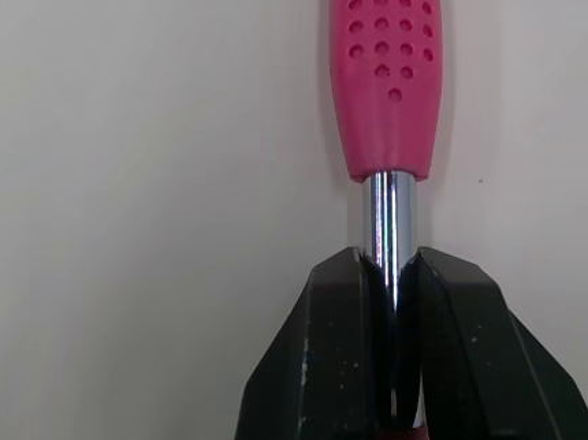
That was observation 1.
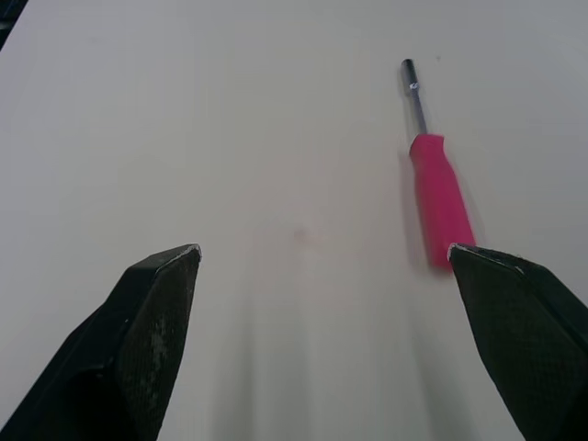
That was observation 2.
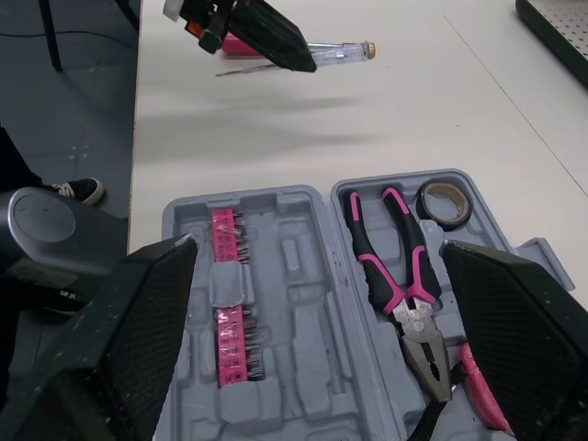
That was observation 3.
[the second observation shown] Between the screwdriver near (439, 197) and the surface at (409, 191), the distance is 2.7 cm.
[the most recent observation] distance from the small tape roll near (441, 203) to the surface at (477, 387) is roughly 14.0 cm
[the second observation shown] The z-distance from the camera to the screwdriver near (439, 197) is 18.7 cm.
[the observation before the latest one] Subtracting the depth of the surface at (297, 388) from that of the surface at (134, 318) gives -9.6 cm.
